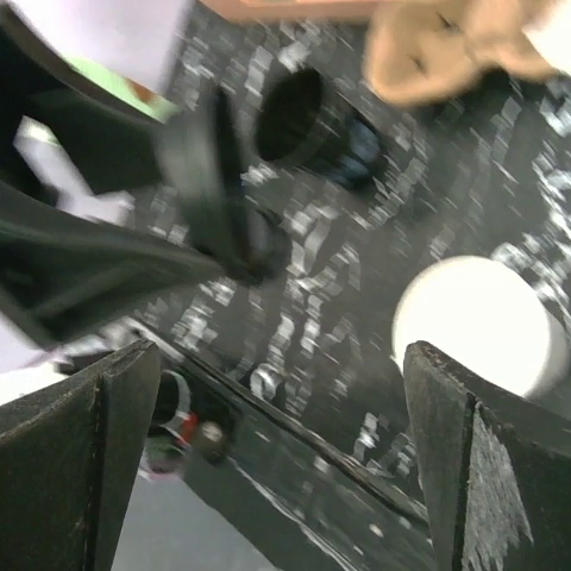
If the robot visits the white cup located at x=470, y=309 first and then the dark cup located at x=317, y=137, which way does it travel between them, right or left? Left.
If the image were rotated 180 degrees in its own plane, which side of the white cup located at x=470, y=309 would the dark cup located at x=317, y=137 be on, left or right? Right.
